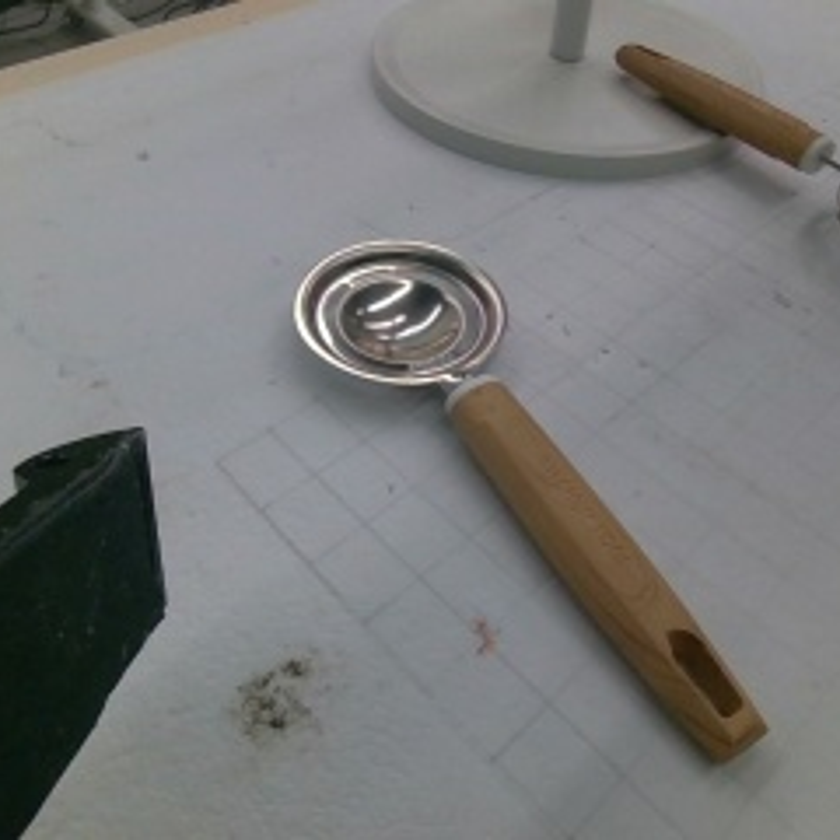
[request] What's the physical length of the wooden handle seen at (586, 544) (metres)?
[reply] 0.121
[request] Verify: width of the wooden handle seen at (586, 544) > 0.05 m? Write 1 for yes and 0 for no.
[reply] 0
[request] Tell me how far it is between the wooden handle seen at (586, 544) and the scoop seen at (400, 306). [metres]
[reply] 0.111
